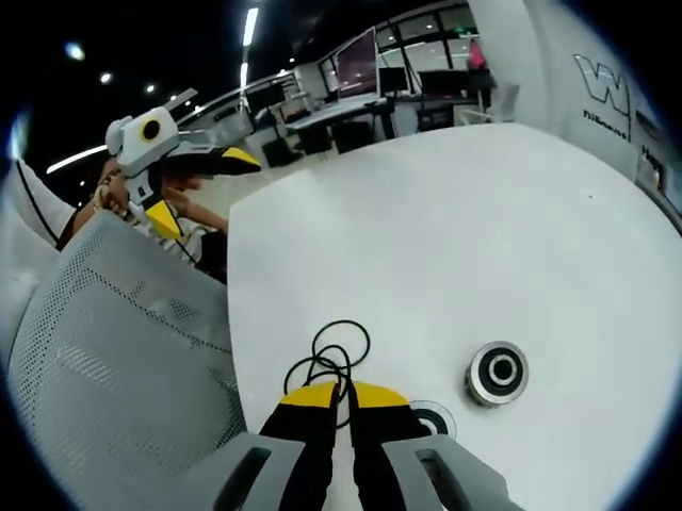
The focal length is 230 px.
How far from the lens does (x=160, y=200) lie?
146 mm

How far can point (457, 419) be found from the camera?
10.4 cm

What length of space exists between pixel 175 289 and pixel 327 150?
11.974ft

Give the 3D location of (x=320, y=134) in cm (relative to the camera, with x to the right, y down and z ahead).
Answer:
(-37.6, -217.4, 310.3)

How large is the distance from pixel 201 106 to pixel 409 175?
6.217 meters

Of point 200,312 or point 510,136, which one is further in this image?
point 510,136

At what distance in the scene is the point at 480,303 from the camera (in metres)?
0.156

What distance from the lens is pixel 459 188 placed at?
279 mm

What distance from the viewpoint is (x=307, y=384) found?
0.145 metres

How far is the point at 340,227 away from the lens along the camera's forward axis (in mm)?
274

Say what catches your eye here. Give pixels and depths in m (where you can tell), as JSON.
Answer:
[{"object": "rubber rings", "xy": [338, 351]}, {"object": "metal wheel", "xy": [499, 373], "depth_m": 0.100}]

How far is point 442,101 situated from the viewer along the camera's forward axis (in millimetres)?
1495

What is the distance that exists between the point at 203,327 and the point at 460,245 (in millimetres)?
283

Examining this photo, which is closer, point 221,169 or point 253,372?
point 253,372

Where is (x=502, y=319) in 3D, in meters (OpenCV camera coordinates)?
(0.123, 0.038, 0.141)

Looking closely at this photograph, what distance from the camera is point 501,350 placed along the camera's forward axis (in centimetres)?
10.8

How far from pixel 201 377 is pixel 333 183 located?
0.353 meters
